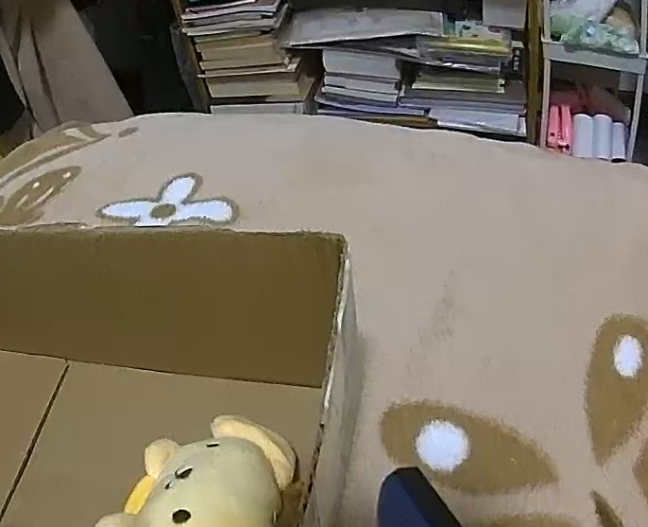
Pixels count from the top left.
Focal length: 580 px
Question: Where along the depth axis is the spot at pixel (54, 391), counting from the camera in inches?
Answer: 12.1

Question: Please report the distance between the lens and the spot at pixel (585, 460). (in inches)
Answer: 10.2

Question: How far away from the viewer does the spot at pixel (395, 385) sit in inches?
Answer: 12.0

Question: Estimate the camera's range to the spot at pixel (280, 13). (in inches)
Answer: 41.4

